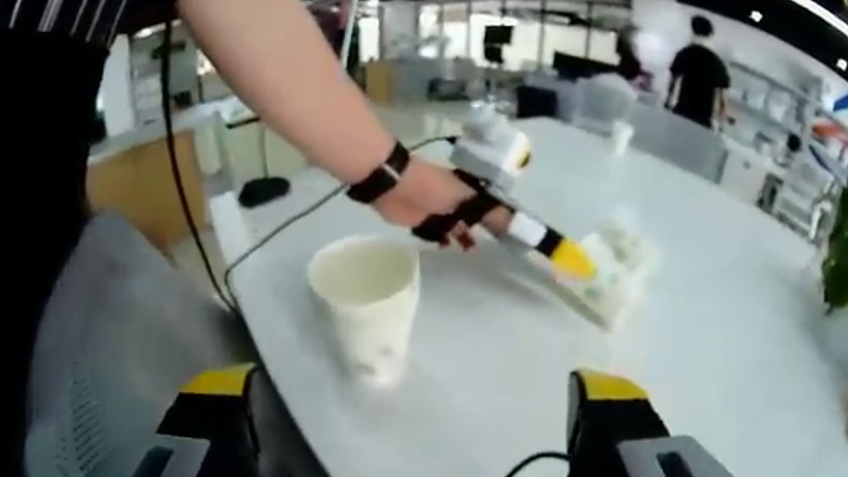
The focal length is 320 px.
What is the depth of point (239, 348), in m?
0.288
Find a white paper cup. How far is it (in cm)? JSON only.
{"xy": [362, 278], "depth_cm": 23.6}
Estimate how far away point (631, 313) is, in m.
0.294
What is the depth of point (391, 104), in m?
4.914
